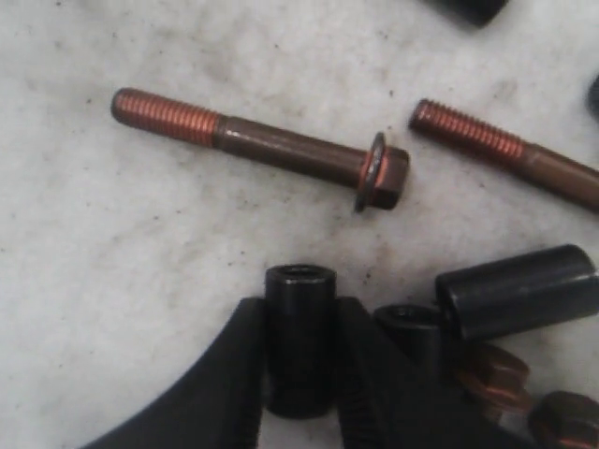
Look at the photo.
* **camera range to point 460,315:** 107mm
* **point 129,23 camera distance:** 118mm
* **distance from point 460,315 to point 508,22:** 74mm
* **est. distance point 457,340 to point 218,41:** 96mm
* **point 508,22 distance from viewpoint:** 117mm
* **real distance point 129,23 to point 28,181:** 49mm
